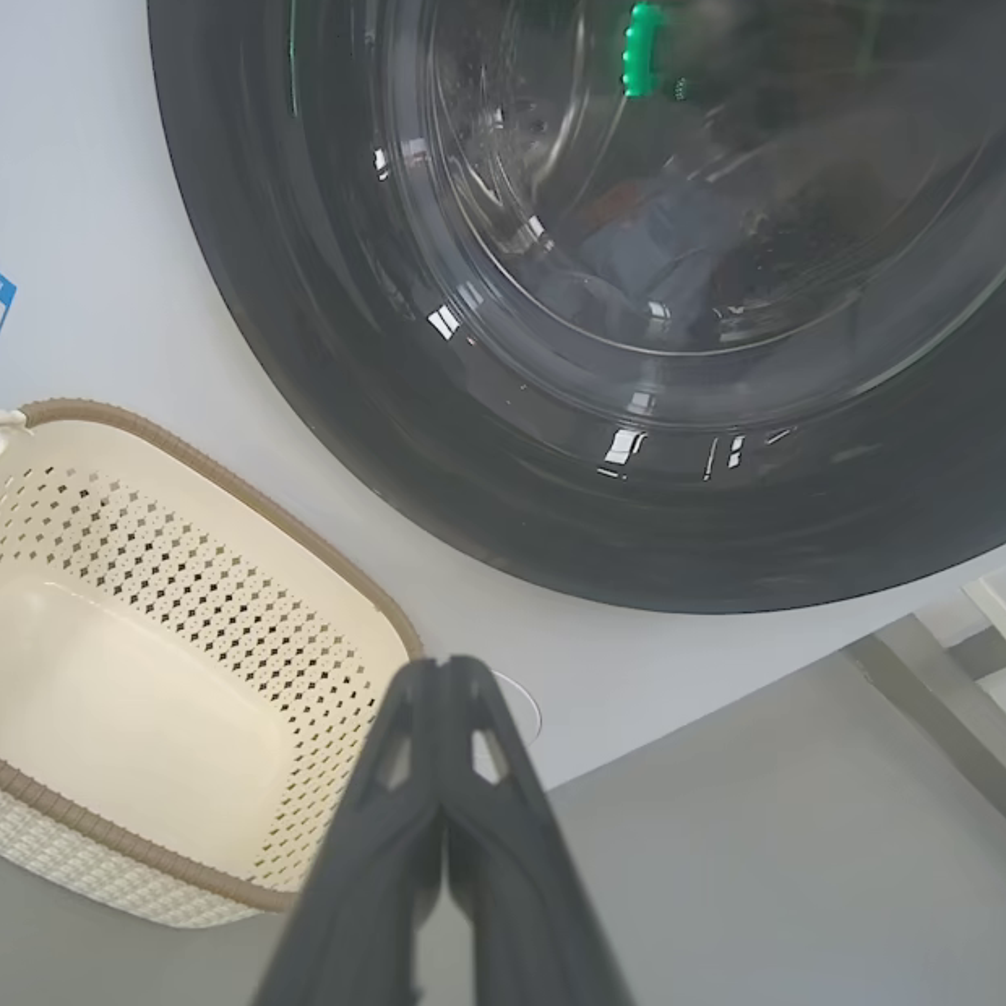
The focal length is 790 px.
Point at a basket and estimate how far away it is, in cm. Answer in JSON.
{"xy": [122, 648], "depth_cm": 51.7}
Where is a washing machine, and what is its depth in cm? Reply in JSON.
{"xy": [693, 291], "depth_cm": 40.0}
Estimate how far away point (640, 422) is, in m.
0.413
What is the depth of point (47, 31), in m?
0.352
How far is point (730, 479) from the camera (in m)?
0.391
